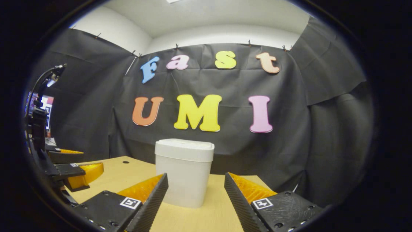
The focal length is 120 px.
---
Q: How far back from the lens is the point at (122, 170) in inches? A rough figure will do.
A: 21
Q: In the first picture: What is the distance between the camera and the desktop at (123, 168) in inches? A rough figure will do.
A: 23
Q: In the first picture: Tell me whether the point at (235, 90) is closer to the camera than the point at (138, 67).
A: yes
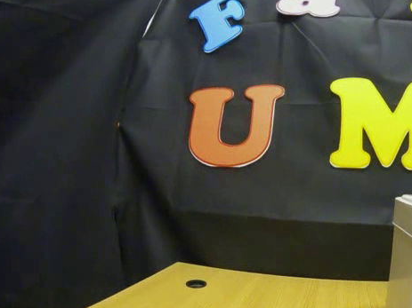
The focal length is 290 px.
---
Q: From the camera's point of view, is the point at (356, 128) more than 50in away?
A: no
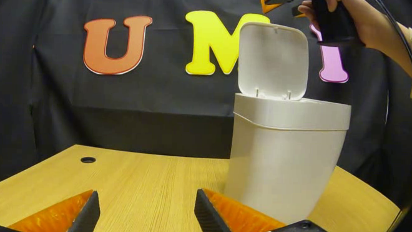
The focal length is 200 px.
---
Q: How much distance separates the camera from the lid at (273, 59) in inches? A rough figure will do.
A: 17
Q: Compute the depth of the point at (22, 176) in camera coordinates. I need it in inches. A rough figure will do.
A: 13
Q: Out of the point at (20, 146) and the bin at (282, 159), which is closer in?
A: bin at (282, 159)
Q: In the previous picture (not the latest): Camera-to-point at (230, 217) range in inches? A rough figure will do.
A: 30
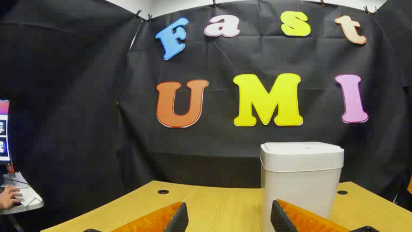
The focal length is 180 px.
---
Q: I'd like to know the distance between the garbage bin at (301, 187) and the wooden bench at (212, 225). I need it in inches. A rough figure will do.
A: 14
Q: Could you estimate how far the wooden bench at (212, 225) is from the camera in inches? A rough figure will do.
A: 19
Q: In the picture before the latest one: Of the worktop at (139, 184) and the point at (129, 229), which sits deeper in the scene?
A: worktop at (139, 184)
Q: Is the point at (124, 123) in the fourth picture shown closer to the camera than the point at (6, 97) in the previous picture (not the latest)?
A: no
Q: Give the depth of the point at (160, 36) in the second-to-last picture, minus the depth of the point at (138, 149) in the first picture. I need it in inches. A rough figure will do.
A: -7
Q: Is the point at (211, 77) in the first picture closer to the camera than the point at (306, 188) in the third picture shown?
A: no
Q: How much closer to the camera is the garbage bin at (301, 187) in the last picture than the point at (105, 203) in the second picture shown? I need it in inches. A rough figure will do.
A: 23
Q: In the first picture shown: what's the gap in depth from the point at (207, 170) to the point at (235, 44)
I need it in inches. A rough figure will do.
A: 26
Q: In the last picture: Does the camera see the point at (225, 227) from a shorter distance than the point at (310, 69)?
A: yes
